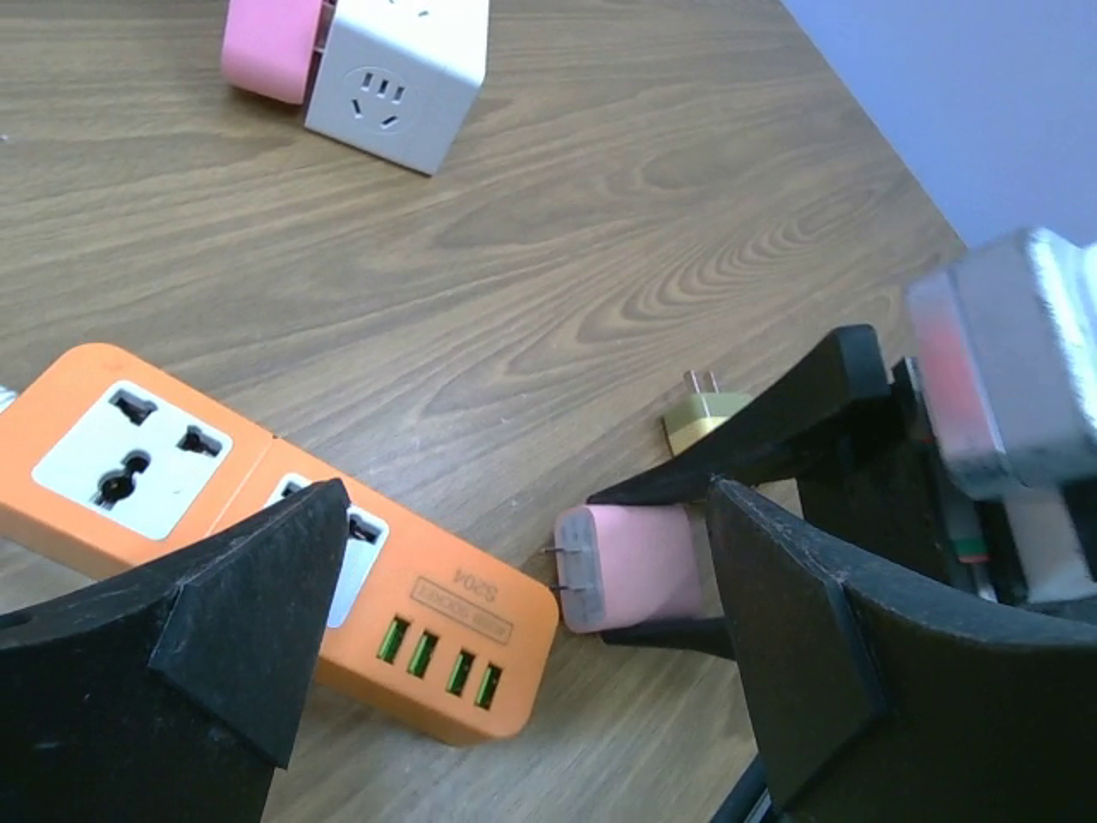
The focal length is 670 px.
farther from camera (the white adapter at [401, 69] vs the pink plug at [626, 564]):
the white adapter
